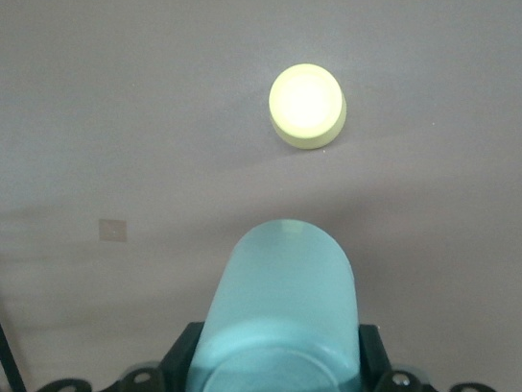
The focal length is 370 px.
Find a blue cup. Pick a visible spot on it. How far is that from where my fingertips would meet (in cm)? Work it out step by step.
Where the fingertips would meet: at (285, 341), depth: about 16.4 cm
Blue cup: at (275, 365), depth: about 11.2 cm
Ahead = object depth - fingertip depth = 11.2 - 16.4 = -5.2 cm
Right of the fingertips: about 0.1 cm
Down from the fingertips: about -1.1 cm
Distance = sqrt(ahead^2 + right^2 + down^2) = sqrt((-5.2)^2 + 0.1^2 + (-1.1)^2) = 5.3 cm
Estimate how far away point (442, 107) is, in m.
0.363
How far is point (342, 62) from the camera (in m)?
0.359
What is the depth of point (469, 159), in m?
0.371
